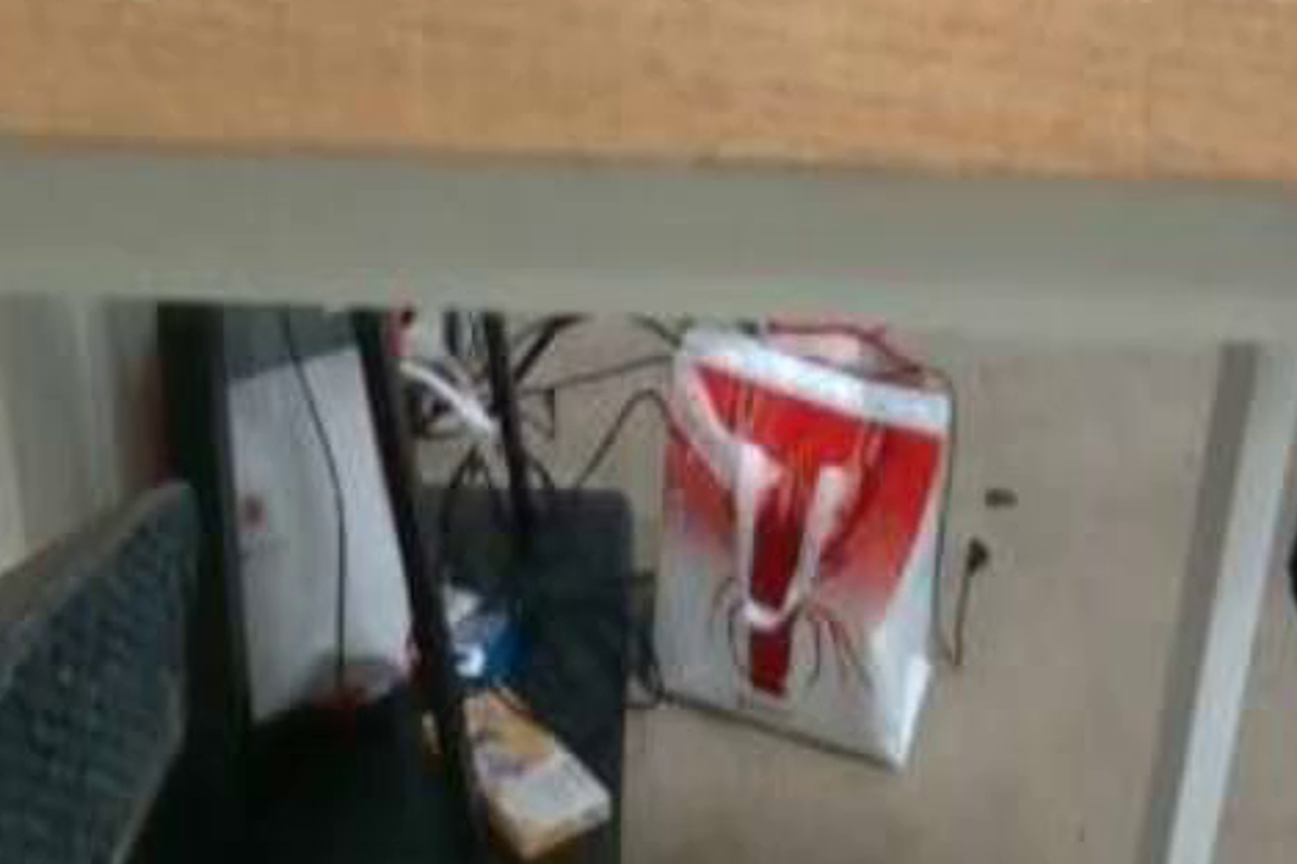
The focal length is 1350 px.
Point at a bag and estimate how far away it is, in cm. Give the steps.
Pixel: (809, 443)
Edge pixels: (663, 533), (936, 553)
Apparent span = sqrt((936 - 663)**2 + (553 - 533)**2) = 274 px
Physical span ~ 28.9 cm
Distance = focal length * physical span / apparent span = 1350 * 28.9 / 274 = 142.4 cm
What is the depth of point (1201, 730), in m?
0.834
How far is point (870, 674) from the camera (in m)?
1.393
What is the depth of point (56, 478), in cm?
99.7
